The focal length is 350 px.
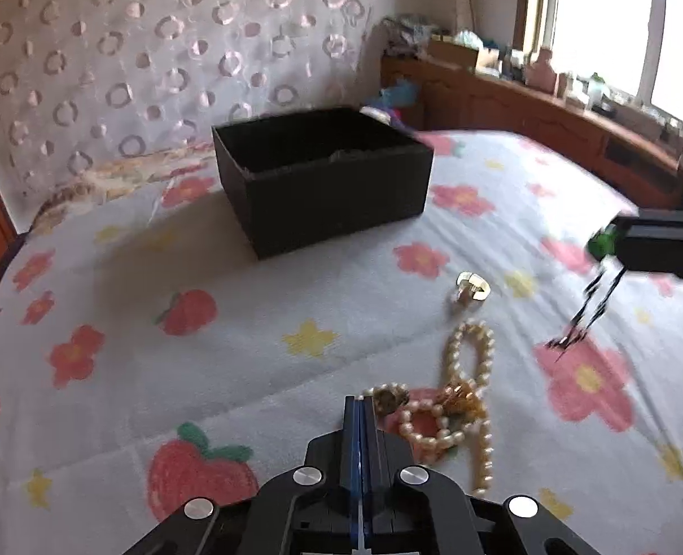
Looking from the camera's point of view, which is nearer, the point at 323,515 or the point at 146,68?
the point at 323,515

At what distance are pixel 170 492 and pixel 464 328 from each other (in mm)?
158

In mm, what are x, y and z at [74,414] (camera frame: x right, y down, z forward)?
(-139, 64, 129)

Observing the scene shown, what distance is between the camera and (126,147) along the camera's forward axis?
1.602 metres

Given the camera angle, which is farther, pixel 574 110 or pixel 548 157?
pixel 574 110

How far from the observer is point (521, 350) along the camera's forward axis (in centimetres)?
16.0

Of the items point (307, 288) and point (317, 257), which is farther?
point (317, 257)

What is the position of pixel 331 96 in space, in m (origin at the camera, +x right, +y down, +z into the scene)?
(-0.077, -1.147, 1.982)

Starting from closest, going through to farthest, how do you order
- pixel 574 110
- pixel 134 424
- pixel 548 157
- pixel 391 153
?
pixel 134 424, pixel 391 153, pixel 548 157, pixel 574 110

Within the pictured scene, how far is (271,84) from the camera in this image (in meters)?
1.805

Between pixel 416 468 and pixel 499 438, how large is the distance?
7.4cm

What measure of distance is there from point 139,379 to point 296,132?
0.234m

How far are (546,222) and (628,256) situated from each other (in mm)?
180

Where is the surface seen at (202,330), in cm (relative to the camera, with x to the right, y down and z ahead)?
(-7.3, 2.6, 17.2)

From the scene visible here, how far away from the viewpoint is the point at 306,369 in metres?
0.154

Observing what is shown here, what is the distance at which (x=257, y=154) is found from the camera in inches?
11.07

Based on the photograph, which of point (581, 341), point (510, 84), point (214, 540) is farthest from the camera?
point (510, 84)

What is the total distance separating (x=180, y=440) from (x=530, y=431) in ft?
0.502

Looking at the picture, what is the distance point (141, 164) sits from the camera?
42.60 inches

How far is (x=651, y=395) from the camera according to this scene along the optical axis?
13.0 cm

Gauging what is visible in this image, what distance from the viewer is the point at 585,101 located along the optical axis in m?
1.083

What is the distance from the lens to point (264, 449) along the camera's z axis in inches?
4.89

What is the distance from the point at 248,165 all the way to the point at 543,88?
5.591 ft
